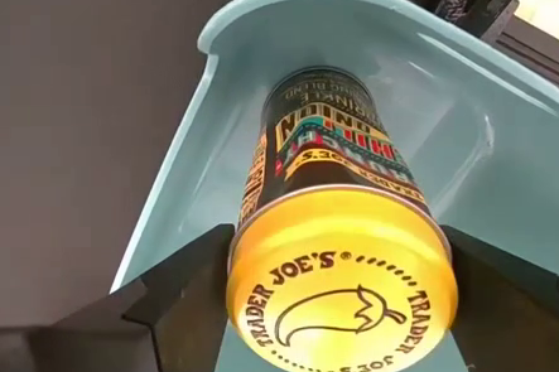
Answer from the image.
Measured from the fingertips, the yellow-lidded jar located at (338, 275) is 4 centimetres away.
